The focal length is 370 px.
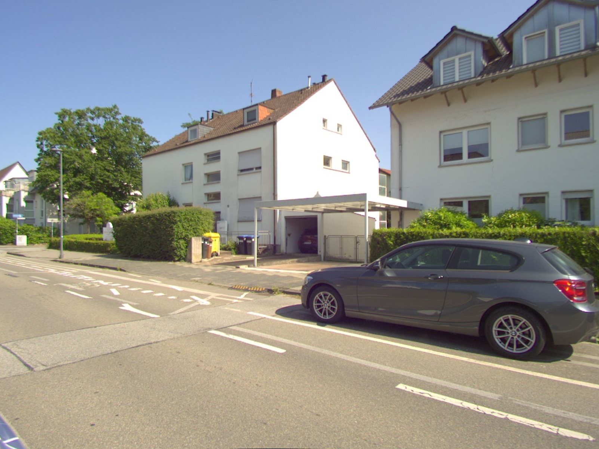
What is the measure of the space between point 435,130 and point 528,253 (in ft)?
40.5

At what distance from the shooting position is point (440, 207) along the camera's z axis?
13.5 m

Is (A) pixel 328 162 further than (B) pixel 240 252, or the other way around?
(A) pixel 328 162

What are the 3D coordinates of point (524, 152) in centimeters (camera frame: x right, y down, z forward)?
(811, -254, 1409)

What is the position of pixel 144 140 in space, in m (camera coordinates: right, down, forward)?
(-18.52, -9.80, 43.41)

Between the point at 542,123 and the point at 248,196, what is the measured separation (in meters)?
15.1

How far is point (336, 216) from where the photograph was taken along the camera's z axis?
20968 millimetres

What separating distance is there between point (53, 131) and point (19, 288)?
121ft

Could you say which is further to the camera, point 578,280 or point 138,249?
point 138,249

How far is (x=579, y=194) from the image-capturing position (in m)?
13.5

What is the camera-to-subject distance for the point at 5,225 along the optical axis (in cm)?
3609

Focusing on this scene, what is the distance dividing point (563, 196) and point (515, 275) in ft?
35.8

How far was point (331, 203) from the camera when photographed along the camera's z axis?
18.0 meters

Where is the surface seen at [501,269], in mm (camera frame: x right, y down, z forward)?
(2499, 547, 4817)

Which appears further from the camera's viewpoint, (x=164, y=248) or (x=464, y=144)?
(x=164, y=248)

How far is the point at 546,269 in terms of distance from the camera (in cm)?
454

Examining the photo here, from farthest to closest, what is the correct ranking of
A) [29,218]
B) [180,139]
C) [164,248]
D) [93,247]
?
[29,218], [180,139], [93,247], [164,248]

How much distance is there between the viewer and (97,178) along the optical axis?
3871cm

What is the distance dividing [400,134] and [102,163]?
34526 millimetres

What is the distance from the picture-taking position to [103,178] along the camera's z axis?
38553 mm

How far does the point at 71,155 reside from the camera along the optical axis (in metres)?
36.2

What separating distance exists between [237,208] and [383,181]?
14.7 meters

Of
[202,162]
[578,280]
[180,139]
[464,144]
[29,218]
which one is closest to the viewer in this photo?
[578,280]
